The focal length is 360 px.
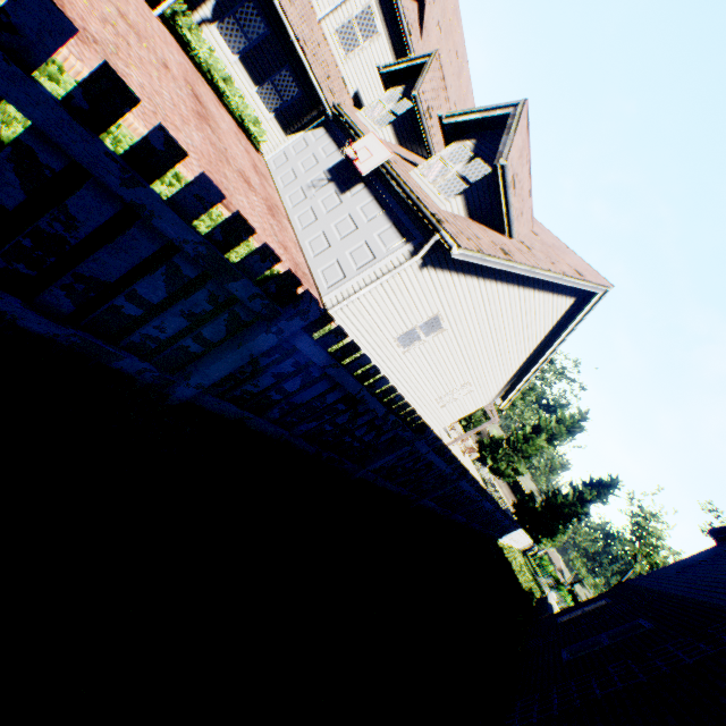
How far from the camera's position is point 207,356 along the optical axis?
2242 mm

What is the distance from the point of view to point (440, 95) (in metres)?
12.8

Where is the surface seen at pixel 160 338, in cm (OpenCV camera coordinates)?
(-112, -14, 202)

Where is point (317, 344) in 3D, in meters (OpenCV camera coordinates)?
(-0.31, -0.13, 2.45)

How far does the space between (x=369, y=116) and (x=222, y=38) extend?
17.9ft

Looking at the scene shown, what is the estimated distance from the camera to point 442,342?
11.7 meters

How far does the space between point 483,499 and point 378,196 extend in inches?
342

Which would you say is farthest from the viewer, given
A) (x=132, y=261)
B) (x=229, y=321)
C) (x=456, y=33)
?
(x=456, y=33)

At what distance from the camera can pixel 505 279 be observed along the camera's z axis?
10391 millimetres

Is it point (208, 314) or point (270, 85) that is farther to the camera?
point (270, 85)

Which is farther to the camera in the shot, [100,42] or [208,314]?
[100,42]

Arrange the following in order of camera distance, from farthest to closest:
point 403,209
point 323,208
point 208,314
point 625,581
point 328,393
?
point 625,581 > point 323,208 > point 403,209 > point 208,314 > point 328,393

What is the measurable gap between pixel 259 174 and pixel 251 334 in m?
11.8

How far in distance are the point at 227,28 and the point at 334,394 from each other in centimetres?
1517

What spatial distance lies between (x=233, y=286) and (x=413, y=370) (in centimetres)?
1088

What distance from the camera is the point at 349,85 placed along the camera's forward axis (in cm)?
1418

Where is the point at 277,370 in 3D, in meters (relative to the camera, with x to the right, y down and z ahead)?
(-0.60, 0.05, 2.56)

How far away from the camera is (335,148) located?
12906 millimetres

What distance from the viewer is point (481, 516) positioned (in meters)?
10.7

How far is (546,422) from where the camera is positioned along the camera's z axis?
41000 millimetres

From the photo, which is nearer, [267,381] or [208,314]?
[267,381]

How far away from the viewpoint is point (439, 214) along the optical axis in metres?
9.18

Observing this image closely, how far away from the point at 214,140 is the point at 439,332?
7.84 meters
